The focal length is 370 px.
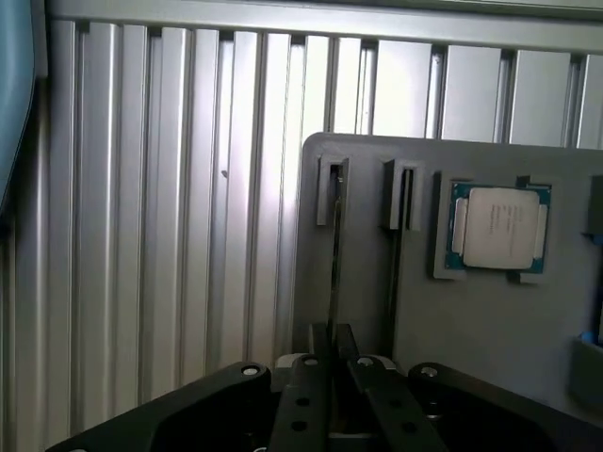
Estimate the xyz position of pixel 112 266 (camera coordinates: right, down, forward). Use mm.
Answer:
(-110, 21, 215)

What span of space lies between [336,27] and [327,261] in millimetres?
131

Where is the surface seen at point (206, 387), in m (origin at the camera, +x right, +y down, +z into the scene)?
(-0.024, 0.040, 0.094)

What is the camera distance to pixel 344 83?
209mm

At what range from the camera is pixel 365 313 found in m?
0.21

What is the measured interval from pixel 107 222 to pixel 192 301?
0.220ft

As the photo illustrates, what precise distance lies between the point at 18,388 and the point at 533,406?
26.7 cm

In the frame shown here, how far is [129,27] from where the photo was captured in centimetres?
20.5

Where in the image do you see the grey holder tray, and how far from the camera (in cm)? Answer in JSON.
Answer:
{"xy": [490, 330], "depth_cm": 21.1}

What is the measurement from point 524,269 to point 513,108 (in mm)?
92

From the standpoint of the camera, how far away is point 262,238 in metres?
0.21

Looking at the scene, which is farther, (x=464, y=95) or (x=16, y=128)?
(x=464, y=95)

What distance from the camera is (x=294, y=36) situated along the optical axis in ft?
0.69

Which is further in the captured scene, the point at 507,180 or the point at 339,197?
the point at 507,180

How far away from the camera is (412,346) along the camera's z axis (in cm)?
21.1

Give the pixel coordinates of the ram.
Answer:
(334,248)

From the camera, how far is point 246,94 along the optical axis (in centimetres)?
20.9

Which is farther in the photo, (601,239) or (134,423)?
(601,239)

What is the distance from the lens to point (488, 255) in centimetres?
19.4

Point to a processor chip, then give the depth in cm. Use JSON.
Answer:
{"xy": [498, 226], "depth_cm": 19.3}
